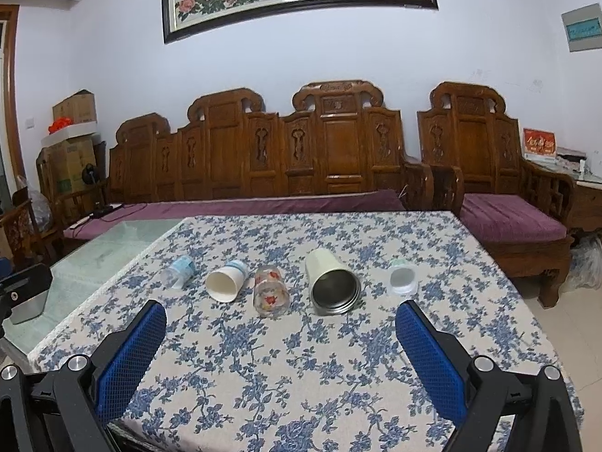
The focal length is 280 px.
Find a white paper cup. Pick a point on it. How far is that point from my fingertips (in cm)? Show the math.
Where the fingertips would meet: at (283, 302), depth ≈ 12.9 cm
White paper cup: at (225, 283), depth ≈ 54.1 cm
Forward = object depth - fingertip depth = 54.1 - 12.9 = 41.2 cm
Right of the fingertips ≈ -11.0 cm
Down from the fingertips ≈ 7.8 cm
Straight-line distance = √(forward² + right² + down²) = √(41.2² + (-11.0)² + 7.8²) = 43.4 cm
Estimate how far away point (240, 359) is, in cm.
40.2
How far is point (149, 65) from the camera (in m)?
1.663
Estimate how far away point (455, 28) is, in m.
1.140
